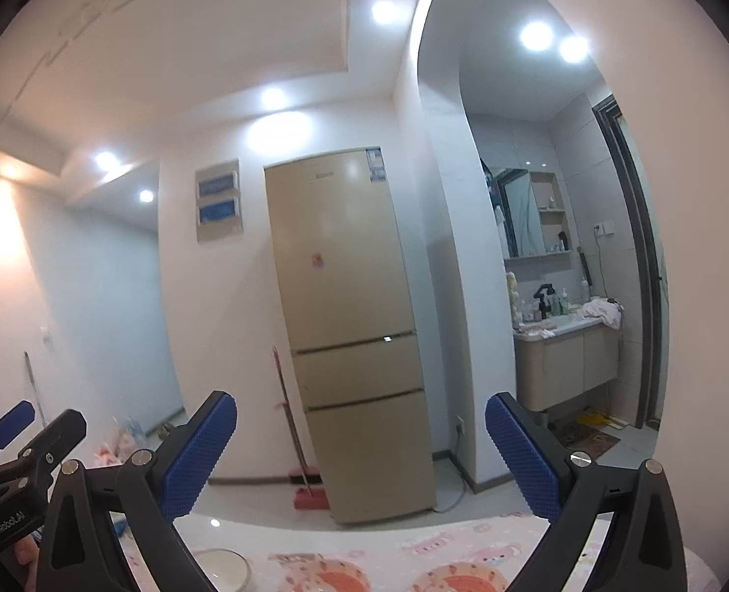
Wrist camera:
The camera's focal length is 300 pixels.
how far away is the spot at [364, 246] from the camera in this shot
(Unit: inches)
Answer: Its depth is about 47.0 inches.
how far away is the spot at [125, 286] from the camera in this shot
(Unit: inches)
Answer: Its depth is about 97.9 inches.
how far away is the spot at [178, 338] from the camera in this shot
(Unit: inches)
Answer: Its depth is about 63.8 inches.
